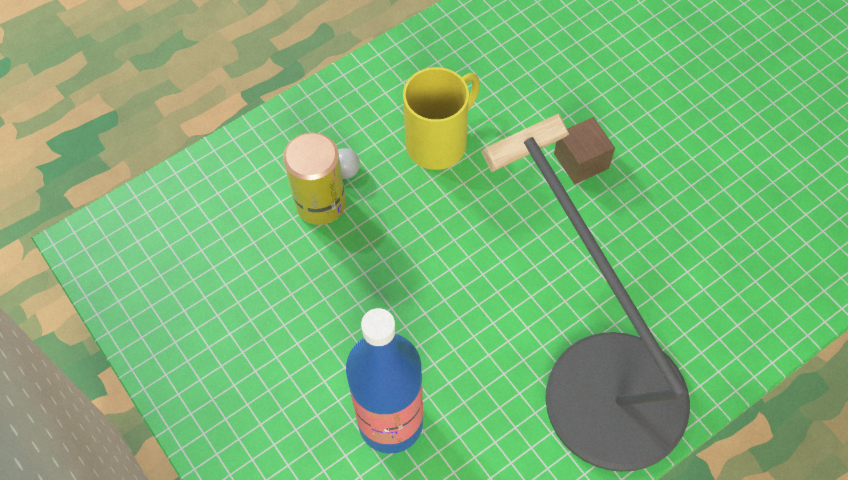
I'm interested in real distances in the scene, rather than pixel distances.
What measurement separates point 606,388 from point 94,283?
0.64 meters

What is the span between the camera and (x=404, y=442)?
3.742 ft

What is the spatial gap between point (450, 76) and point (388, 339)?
46.9cm

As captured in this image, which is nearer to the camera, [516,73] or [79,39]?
[516,73]

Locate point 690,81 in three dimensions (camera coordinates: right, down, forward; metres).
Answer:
(0.367, -0.218, 1.398)

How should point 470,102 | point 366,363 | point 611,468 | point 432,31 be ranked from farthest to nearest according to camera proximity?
point 432,31
point 470,102
point 611,468
point 366,363

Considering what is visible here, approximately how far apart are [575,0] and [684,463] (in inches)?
35.07

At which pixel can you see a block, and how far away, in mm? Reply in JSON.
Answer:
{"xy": [584, 151], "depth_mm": 1286}

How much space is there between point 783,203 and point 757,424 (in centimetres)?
71.9

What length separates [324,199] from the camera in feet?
4.08

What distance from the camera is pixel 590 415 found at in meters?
1.17

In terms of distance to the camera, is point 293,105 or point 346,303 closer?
point 346,303

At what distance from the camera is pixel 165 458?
187.3cm

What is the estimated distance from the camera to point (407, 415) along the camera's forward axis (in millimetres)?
1061

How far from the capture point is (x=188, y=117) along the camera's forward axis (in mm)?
2213

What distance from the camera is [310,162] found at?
1.20 meters

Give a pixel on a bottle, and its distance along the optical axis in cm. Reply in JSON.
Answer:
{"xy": [385, 385], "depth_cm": 98.4}

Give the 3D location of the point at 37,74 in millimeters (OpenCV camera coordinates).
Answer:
(-863, -370, 2269)

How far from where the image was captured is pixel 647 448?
114.9 centimetres
